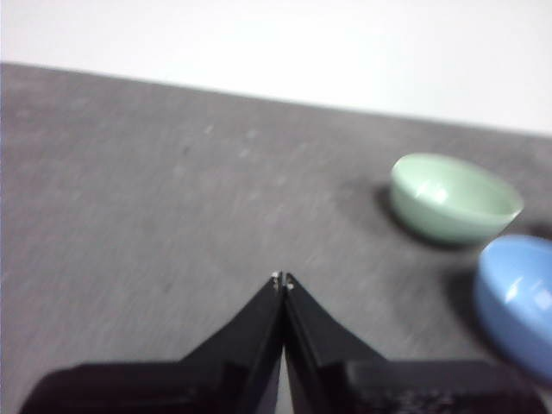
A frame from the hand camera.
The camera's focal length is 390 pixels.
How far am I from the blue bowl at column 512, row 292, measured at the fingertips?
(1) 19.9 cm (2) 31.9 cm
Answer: 2
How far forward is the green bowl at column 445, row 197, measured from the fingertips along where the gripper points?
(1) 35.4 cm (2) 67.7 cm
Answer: 1
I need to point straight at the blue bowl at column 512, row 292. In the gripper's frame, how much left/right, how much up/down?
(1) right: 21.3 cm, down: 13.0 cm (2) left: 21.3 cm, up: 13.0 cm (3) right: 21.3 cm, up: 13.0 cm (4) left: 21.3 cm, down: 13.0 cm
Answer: 1
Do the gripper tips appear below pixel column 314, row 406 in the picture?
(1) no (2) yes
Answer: 1
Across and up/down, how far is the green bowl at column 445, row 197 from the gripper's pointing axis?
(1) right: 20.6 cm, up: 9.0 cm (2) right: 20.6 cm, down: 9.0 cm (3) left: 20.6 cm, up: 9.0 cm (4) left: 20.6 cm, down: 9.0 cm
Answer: 2
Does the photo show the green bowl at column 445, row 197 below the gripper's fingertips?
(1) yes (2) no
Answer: 2
